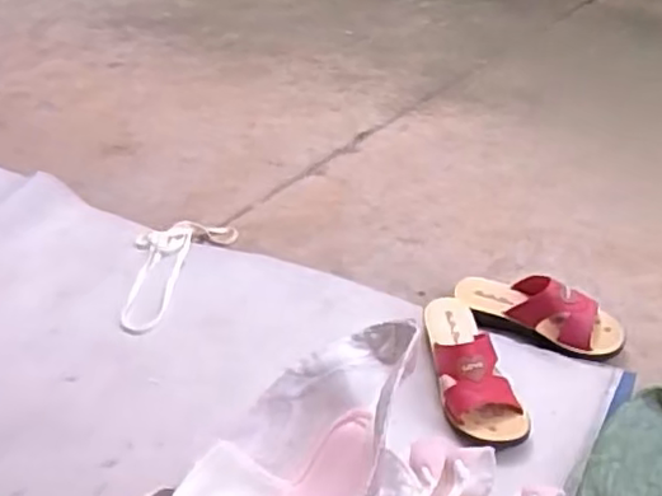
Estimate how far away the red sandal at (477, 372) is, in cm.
93.4
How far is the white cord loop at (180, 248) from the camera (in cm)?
112.5
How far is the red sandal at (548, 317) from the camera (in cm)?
101.5
